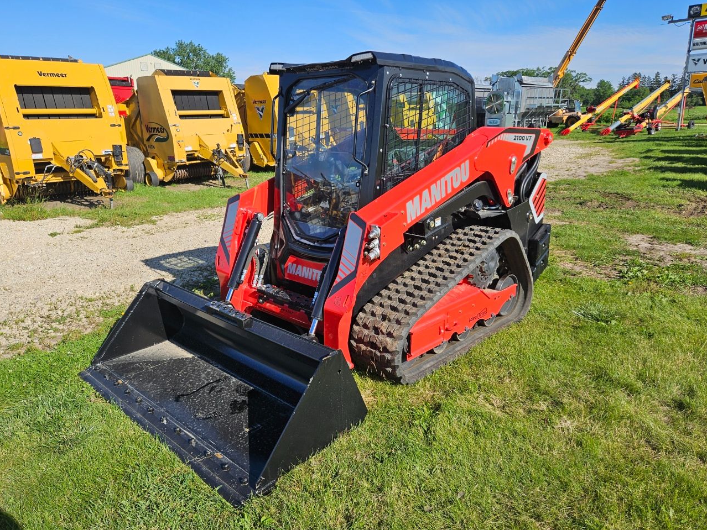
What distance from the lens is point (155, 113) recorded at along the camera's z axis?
1152cm

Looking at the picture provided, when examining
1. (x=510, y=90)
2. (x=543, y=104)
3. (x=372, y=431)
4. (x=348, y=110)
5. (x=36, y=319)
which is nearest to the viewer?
(x=372, y=431)

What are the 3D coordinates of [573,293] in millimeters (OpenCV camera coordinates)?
(2220, 291, 5201)

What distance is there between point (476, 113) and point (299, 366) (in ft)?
9.33

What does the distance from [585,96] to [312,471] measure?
196 feet

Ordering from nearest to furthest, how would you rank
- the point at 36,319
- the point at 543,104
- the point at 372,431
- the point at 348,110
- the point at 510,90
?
1. the point at 372,431
2. the point at 348,110
3. the point at 36,319
4. the point at 510,90
5. the point at 543,104

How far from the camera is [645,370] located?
11.9ft

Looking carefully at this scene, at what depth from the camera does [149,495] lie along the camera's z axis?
2551 millimetres

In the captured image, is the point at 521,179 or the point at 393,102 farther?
the point at 521,179

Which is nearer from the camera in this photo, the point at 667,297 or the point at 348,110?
the point at 348,110

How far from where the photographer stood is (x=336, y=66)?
3626 mm

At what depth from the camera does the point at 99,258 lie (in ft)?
21.8

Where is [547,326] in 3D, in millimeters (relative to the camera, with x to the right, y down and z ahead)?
(1671, 534, 4428)

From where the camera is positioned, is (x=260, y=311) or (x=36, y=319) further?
(x=36, y=319)

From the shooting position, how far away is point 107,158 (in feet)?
33.6

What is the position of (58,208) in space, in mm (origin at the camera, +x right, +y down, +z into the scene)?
(-5568, -1064, 9568)

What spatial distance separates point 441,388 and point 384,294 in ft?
2.47

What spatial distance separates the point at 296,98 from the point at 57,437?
9.36 ft

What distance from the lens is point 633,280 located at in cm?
551

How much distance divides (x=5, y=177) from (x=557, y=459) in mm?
10346

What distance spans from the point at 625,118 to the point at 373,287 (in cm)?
2772

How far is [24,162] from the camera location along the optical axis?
8.97 metres

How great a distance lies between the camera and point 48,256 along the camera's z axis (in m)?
6.77
